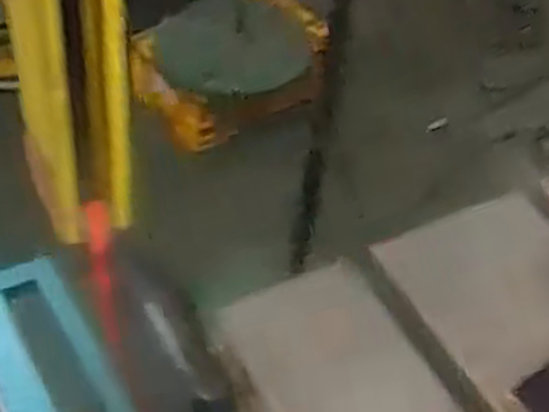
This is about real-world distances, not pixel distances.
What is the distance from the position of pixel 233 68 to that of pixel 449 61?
574mm

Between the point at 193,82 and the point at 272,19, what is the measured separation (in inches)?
9.71

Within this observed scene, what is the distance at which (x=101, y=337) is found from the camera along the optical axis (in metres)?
1.17

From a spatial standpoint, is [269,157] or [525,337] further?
[269,157]

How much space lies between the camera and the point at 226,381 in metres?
0.66

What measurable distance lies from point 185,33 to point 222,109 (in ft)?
0.71

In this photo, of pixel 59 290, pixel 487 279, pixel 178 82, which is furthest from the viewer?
pixel 178 82

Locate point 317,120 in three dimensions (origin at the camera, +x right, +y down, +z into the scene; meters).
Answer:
(0.102, -0.205, 2.237)

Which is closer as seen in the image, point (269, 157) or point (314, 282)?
point (314, 282)

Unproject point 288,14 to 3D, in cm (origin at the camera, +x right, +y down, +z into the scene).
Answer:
(3.0, -41.8, 204.8)

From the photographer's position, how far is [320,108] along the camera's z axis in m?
2.22

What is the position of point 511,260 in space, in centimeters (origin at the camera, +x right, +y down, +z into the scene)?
(17.9, 4.1, 70.8)

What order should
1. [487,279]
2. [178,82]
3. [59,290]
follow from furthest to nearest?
1. [178,82]
2. [59,290]
3. [487,279]

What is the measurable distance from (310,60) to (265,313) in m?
1.52

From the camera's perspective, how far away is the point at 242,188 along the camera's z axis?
7.655 feet

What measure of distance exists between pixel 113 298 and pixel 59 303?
0.07 meters

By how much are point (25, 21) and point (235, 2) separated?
156.5 centimetres

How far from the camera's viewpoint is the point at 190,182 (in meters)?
2.34

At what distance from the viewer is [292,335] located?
2.159 ft

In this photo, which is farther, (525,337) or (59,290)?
(59,290)

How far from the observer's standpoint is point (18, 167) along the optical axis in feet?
7.42

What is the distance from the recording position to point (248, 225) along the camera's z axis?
2389 mm

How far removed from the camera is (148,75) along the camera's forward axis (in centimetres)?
210.5
